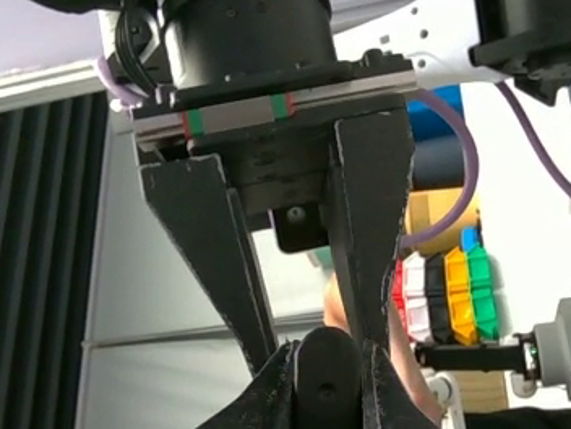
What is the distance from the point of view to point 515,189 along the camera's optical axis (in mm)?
2459

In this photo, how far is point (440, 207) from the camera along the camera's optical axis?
2.614 m

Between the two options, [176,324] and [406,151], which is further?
[176,324]

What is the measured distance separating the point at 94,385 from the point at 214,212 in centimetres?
319.8

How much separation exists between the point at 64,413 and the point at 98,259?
2.586 ft

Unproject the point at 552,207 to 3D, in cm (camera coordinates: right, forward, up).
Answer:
(101.3, 233.8, 3.2)

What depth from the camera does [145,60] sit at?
0.915 ft

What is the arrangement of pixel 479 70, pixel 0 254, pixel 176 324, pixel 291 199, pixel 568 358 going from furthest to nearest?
pixel 176 324 > pixel 0 254 > pixel 568 358 > pixel 479 70 > pixel 291 199

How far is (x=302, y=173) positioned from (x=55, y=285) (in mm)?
3109

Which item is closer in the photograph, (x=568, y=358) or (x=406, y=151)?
(x=406, y=151)

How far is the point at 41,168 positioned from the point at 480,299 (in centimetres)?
214.3

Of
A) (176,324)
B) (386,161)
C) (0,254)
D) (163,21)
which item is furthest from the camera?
(176,324)

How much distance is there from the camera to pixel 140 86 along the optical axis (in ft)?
0.972

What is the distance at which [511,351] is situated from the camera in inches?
41.81

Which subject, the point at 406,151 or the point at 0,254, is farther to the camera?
the point at 0,254

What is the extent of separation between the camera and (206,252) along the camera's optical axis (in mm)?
168

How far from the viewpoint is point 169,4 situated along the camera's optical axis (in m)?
0.211

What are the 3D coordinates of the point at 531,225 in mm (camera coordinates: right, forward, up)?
(936, 2350, -37)

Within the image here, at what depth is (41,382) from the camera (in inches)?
114.31

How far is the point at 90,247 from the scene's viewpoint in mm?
3372

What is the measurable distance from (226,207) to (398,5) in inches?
26.38

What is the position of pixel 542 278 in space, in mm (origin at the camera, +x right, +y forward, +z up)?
(936, 2225, -230)

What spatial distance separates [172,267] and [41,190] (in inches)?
27.61
